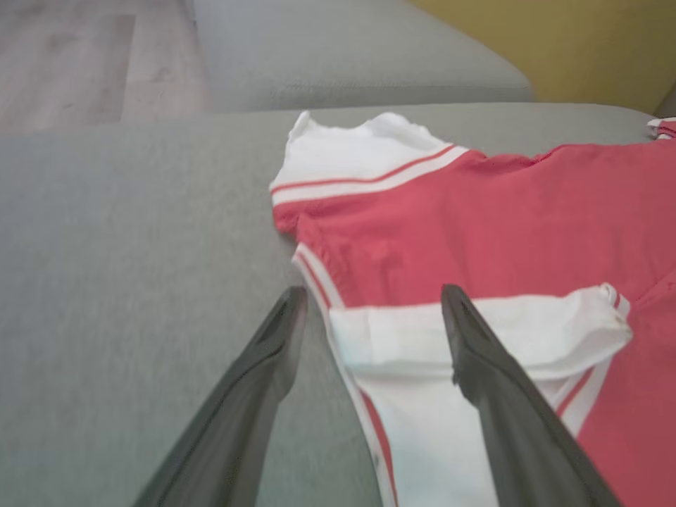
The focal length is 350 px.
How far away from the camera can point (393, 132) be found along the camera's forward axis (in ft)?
0.90

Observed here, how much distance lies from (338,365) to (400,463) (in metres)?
0.04

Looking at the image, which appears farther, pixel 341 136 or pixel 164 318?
pixel 341 136

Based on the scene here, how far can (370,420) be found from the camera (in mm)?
131

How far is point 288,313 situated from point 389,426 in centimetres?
7.0

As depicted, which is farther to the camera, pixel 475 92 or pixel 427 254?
pixel 475 92

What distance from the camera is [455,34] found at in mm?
750

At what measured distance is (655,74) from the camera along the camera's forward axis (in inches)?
24.23

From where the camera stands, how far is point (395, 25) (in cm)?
66.0

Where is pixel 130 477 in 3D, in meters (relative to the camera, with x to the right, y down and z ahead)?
(-0.070, 0.076, 0.116)

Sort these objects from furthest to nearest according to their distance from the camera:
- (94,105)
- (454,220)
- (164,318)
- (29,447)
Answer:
(94,105)
(454,220)
(164,318)
(29,447)

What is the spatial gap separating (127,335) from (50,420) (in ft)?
0.12

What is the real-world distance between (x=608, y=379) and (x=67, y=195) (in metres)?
0.31

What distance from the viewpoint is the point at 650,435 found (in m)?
0.13

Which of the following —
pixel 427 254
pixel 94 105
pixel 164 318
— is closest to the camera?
pixel 164 318

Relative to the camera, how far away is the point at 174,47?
1500 mm

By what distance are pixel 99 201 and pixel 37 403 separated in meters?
0.12

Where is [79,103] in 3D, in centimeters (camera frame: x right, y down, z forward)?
(-76.7, -44.9, 108.6)

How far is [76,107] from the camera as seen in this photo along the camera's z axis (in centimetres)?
106.7

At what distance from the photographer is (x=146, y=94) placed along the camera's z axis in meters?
1.17

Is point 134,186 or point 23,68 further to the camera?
point 23,68

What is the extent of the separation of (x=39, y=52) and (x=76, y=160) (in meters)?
1.58

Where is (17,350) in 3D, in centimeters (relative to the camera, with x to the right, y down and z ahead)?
(-12.9, 3.9, 14.4)
